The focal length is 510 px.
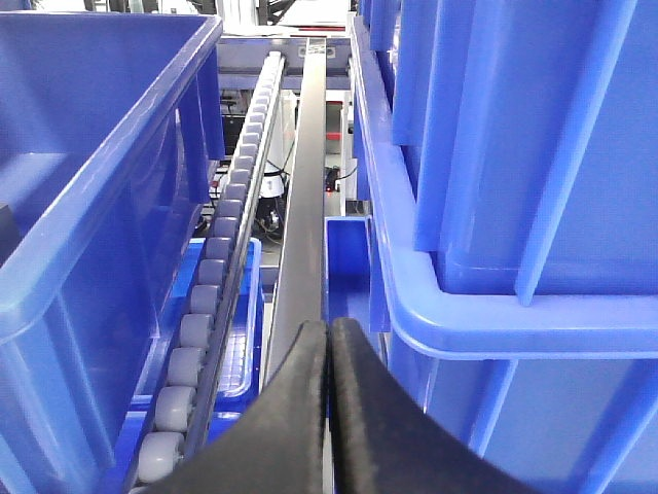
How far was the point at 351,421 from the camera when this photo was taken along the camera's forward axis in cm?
7.8

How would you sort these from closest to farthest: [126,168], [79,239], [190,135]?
1. [79,239]
2. [126,168]
3. [190,135]

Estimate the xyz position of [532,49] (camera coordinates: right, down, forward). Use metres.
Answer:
(0.057, -0.051, 0.144)

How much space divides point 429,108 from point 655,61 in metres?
0.068

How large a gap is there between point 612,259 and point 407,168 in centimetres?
12.1

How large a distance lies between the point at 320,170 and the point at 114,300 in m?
0.336

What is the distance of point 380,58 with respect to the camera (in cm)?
44.4

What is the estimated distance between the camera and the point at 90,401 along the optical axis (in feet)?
0.884

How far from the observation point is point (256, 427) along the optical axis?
0.241ft

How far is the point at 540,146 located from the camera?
16.1cm

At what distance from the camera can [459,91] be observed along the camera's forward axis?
0.171m

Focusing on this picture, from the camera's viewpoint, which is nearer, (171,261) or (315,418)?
(315,418)

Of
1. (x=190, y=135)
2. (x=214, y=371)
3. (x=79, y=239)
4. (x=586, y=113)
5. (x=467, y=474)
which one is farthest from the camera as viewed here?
(x=190, y=135)

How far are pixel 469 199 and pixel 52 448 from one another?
227 millimetres

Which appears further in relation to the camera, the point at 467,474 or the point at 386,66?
the point at 386,66

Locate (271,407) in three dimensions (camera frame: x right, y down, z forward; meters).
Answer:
(-0.009, 0.028, 0.080)

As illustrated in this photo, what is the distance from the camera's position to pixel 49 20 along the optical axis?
0.555m

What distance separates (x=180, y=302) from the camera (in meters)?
0.446

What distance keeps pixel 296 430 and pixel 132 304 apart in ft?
0.951

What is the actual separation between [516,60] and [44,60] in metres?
0.589

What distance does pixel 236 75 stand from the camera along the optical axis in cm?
107.6

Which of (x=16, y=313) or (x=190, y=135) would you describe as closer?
(x=16, y=313)

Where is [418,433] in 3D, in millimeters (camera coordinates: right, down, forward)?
(13, 29, 73)
